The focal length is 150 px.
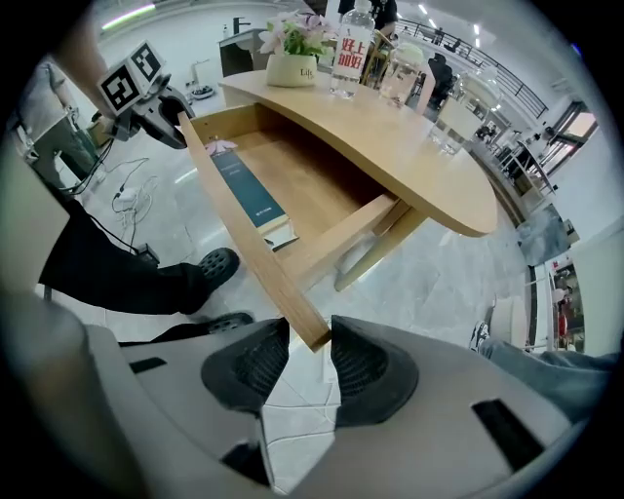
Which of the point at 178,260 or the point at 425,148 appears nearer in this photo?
the point at 425,148

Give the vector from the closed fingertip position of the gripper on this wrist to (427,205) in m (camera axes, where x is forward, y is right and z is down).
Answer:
(0.018, 0.126, -0.095)

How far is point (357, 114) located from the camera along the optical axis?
0.640ft

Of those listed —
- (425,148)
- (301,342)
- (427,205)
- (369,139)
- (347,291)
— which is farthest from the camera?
(347,291)

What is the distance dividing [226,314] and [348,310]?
43.0 cm

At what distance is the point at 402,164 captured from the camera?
142 millimetres

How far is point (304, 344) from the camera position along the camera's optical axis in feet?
1.438

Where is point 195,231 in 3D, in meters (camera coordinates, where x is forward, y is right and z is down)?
(0.536, -0.496, -0.065)

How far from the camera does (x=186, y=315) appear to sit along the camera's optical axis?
42.1 cm

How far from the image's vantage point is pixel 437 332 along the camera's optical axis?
0.483 m

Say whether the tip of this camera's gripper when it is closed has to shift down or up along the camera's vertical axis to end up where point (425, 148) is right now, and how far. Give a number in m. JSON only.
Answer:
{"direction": "up", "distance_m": 0.220}

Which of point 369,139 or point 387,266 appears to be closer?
point 369,139

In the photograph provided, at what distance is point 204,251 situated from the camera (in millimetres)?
512

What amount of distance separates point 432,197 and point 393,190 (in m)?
0.045

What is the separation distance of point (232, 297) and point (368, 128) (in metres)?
0.583

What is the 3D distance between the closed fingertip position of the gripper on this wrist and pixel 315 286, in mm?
426

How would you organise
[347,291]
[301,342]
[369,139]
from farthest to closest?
[347,291] → [301,342] → [369,139]

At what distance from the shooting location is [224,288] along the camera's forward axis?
18.67 inches

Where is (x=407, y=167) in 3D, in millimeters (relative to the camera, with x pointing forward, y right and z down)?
(141, 111, -92)

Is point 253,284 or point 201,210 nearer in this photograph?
point 253,284

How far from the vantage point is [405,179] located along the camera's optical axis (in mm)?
129

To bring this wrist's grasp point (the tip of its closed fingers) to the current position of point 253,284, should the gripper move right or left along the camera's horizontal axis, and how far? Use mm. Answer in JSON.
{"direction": "left", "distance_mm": 200}

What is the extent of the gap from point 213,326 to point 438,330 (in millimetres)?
886

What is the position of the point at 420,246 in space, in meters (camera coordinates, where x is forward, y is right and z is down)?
(0.646, 0.552, -0.003)

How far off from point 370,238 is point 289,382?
63.2cm

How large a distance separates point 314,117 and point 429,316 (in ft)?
2.585

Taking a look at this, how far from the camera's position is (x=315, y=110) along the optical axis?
177 mm
